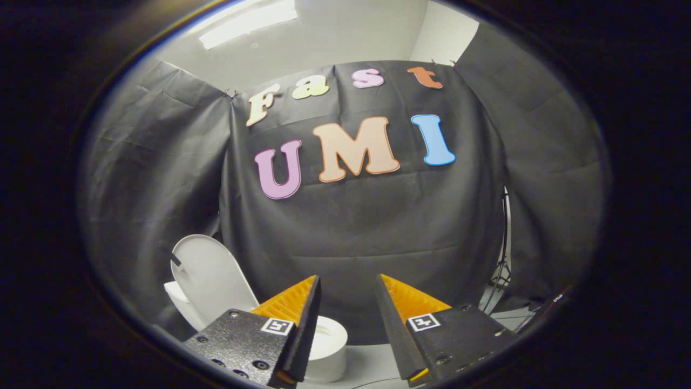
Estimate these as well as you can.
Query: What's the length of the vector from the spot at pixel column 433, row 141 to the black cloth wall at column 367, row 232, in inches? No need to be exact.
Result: 21
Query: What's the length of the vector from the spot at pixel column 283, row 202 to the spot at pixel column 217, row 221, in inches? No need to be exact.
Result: 19
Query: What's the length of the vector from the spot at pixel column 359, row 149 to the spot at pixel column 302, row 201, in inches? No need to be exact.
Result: 14
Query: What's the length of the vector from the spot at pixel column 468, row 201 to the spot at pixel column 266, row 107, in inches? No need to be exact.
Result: 47
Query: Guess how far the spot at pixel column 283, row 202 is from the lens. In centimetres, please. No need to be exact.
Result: 74
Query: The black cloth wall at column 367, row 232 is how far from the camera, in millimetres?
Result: 674
